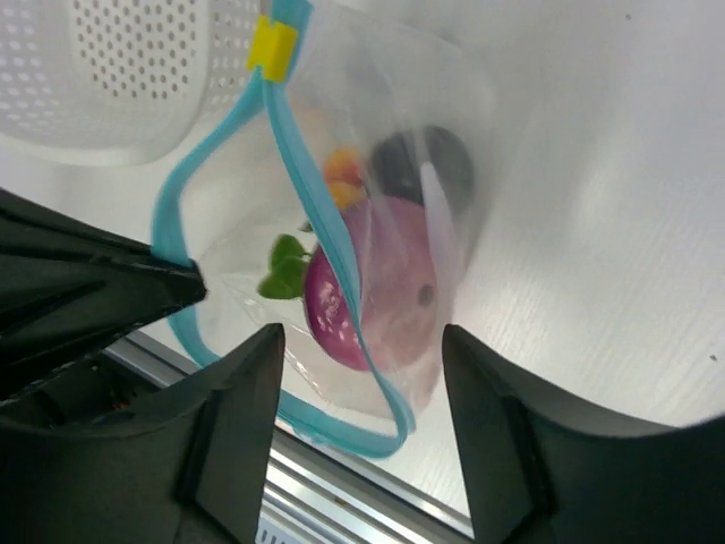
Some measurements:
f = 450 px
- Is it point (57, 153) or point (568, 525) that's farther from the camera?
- Point (57, 153)
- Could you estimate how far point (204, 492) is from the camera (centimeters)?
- About 7.9 cm
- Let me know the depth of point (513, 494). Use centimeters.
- About 8.1 cm
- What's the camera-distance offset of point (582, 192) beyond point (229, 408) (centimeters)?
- About 16.7 cm
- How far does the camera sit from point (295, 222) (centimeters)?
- About 33.3 cm
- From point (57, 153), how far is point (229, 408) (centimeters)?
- About 28.5 cm
